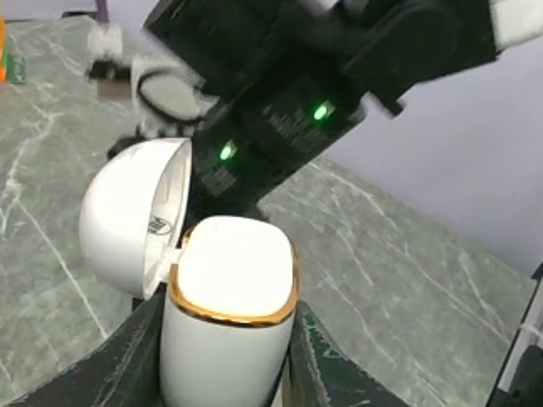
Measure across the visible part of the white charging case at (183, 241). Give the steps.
Physical size ≈ 5.4 cm
Edge pixels: (134, 147), (270, 406)
Size in the image = sqrt((270 - 134)^2 + (406 - 147)^2) = 293 px
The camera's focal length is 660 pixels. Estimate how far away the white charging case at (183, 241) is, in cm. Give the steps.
Distance from the camera = focal length * physical size / size in the image = 660 * 5.4 / 293 = 12.2 cm
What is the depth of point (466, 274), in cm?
70.7
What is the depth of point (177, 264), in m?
0.12
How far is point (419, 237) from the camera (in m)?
0.74
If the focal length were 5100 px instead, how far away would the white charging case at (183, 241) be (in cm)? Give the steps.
Distance from the camera = focal length * physical size / size in the image = 5100 * 5.4 / 293 = 94.0 cm
